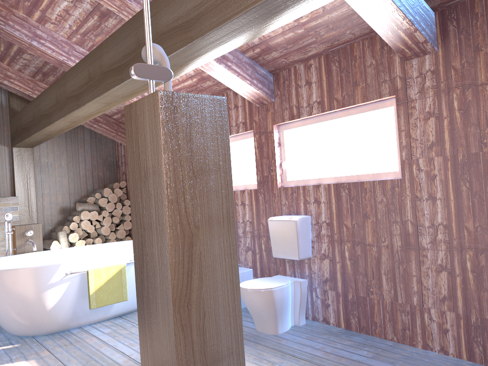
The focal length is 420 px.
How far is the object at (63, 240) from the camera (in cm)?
584.3
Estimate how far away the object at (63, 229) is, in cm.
604.6
